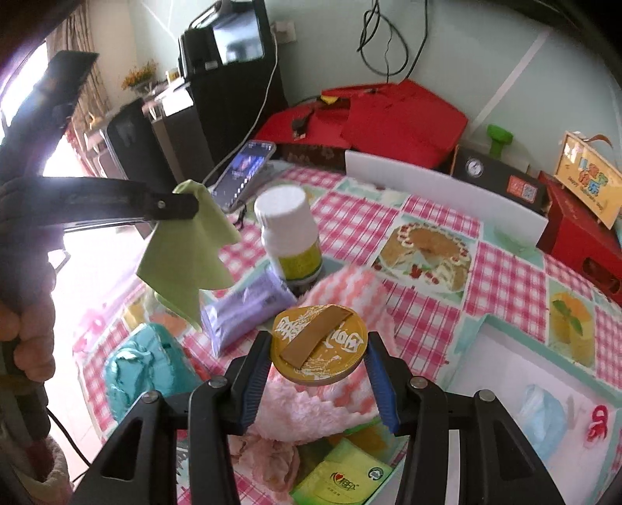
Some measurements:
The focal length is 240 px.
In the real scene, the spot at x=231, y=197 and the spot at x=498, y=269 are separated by 0.428 m, point to point.
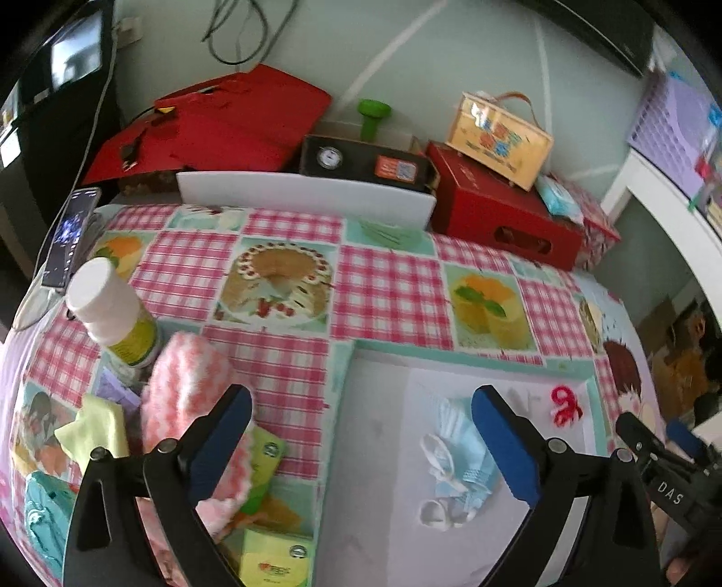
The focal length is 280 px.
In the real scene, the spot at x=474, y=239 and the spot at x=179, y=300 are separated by 0.442 m, point to point.
